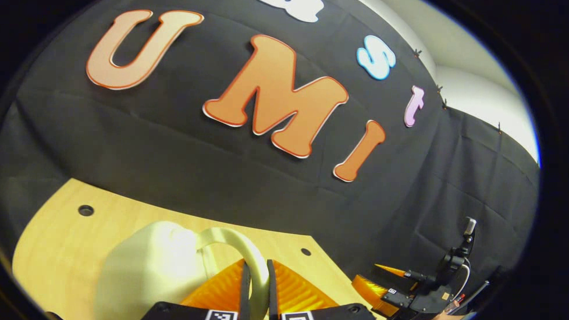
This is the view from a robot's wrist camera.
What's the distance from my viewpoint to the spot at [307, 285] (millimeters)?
Roughly 92 mm
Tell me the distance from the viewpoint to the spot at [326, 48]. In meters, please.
Roughly 0.499 m
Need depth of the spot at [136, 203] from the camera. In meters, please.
Roughly 0.486 m
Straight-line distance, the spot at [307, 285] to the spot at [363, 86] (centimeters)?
Roughly 71.9 cm
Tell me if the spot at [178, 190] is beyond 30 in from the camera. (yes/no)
No
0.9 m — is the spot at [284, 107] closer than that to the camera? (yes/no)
Yes
